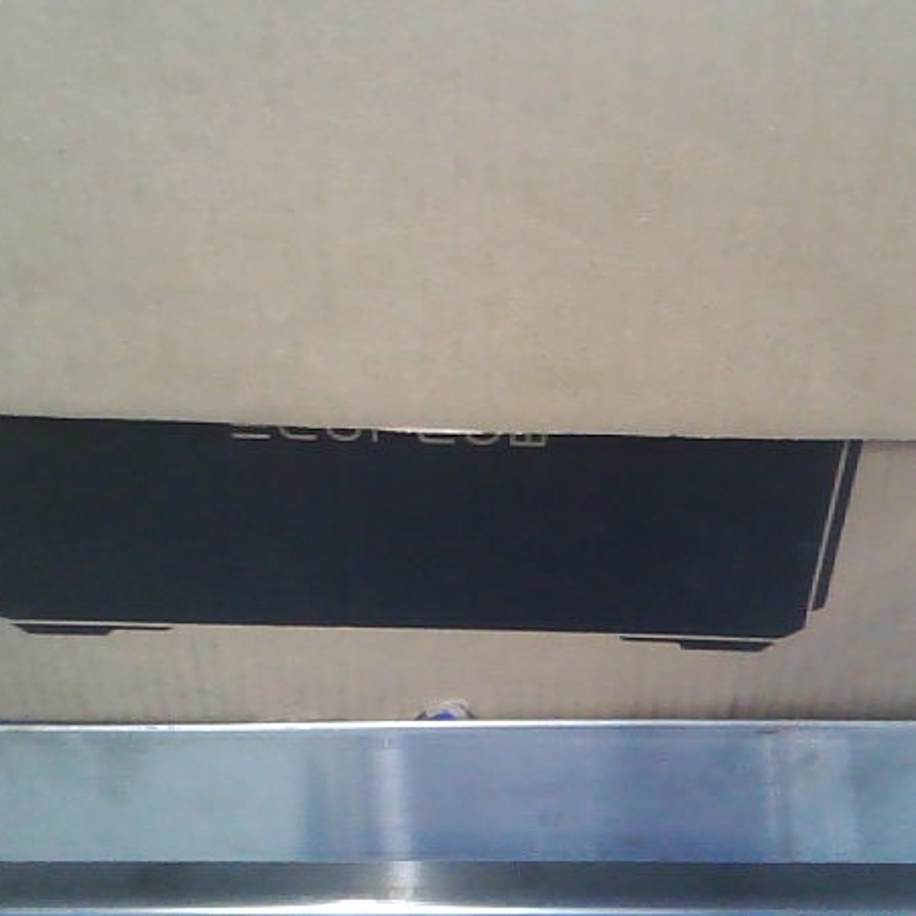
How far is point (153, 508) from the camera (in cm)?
27.7
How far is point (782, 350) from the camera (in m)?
0.241
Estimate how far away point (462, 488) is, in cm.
27.7
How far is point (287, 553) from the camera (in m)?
0.285
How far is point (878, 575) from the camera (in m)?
0.291
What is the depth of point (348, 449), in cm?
26.9
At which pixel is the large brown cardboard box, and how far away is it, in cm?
(482, 358), 24.0 cm
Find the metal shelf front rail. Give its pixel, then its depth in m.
(287, 809), 0.337 m
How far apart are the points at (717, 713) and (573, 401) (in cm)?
12.6
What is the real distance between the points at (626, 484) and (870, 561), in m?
0.076
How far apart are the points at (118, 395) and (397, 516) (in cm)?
7.8
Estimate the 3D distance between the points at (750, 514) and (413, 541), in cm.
9.6
